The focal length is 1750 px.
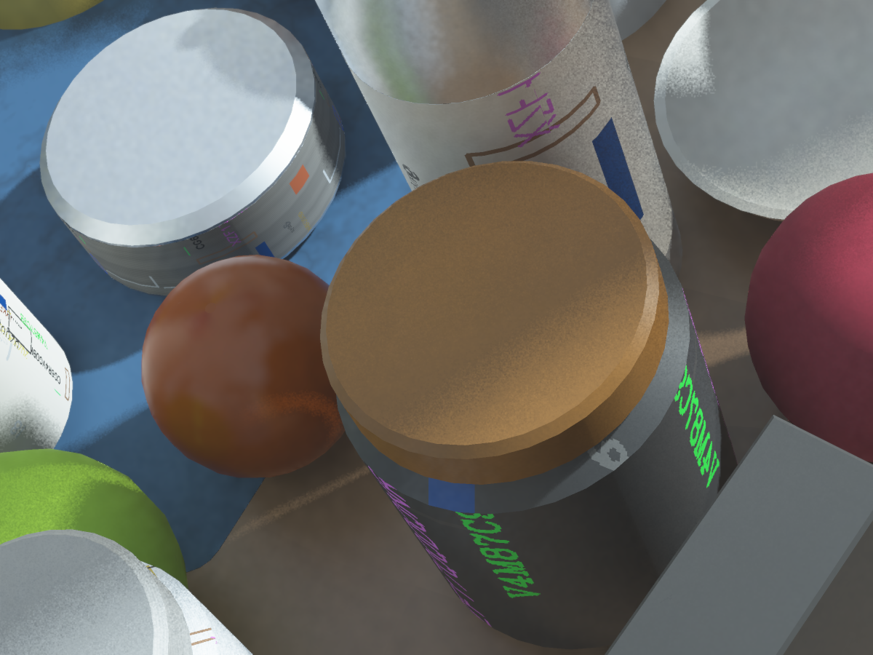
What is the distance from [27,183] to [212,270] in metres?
0.137

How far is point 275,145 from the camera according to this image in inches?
18.90

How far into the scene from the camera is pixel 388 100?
38.0 cm

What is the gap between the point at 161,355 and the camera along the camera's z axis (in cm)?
43.1

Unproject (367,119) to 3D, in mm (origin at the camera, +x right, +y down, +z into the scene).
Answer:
(-21, -62, 523)

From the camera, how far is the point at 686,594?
0.316 meters

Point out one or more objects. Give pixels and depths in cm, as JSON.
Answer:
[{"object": "jar", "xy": [527, 394], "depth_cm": 33.8}, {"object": "ball", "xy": [242, 367], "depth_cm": 42.2}]

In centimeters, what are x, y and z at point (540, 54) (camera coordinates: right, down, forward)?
(2.2, -5.7, 36.6)

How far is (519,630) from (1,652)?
0.133 metres

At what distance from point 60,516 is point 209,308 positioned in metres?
0.063

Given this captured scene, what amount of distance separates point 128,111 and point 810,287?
0.218 metres

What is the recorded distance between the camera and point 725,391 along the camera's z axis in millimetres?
440

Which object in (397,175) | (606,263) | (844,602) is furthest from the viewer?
(397,175)

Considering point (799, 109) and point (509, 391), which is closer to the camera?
point (509, 391)

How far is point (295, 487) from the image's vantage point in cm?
46.2

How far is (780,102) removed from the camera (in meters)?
0.477

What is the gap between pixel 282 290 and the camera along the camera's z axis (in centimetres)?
43.1
